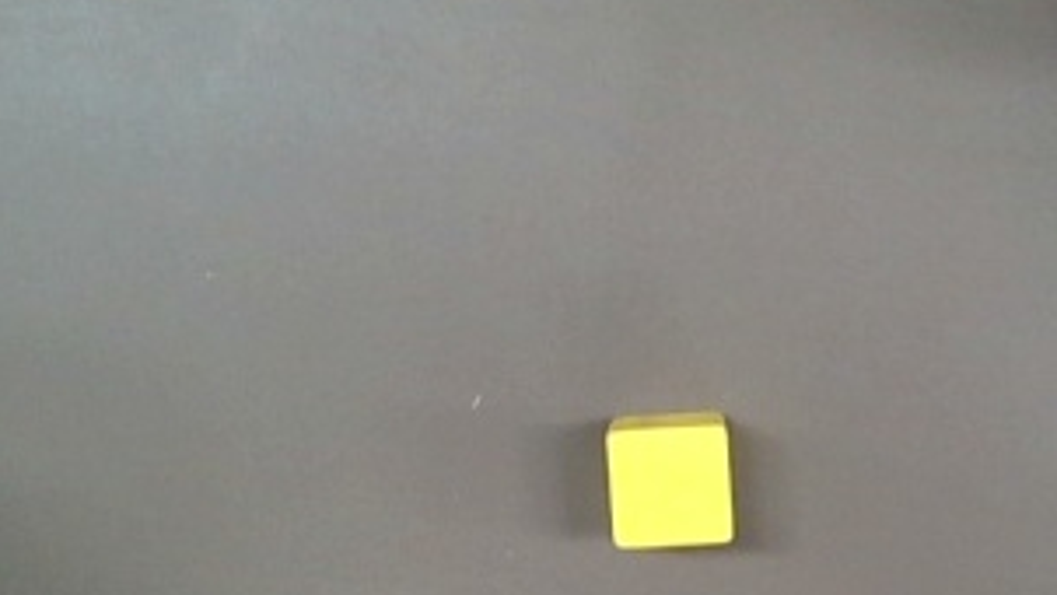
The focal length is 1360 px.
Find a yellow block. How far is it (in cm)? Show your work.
Position in the image: (670, 484)
Edges: (667, 413), (675, 549)
Size in the image = sqrt((675 - 667)**2 + (549 - 413)**2) = 136 px
Actual size ~ 5.7 cm
Distance = focal length * actual size / size in the image = 1360 * 5.7 / 136 = 57.0 cm
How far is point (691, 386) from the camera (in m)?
0.604
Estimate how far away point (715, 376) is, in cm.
60.3
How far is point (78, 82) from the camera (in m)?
0.593
